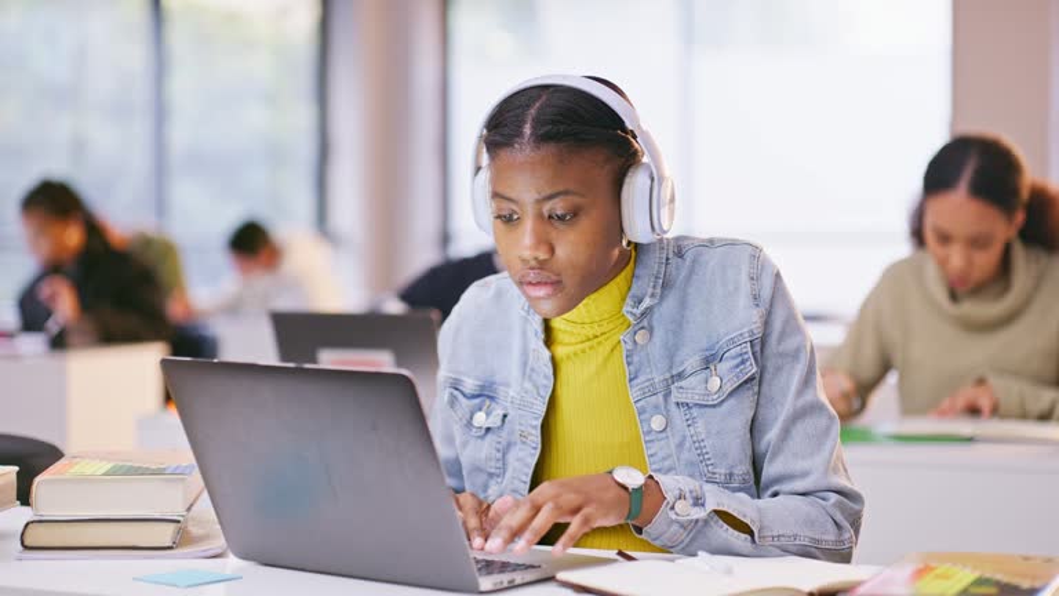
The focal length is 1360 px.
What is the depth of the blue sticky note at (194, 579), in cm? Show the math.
Edge pixels: (141, 581), (238, 574)
Actual span ≈ 9.6 cm
Span in pixels = sqrt((238 - 141)^2 + (581 - 574)^2) = 97 px
Depth = focal length * actual span / span in pixels = 1360 * 9.6 / 97 = 134.6 cm
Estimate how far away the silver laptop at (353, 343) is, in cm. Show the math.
Edge pixels: (279, 358), (437, 358)
Actual span ≈ 29.2 cm
Span in pixels = 437 - 279 = 158 px
Depth = focal length * actual span / span in pixels = 1360 * 29.2 / 158 = 251.3 cm
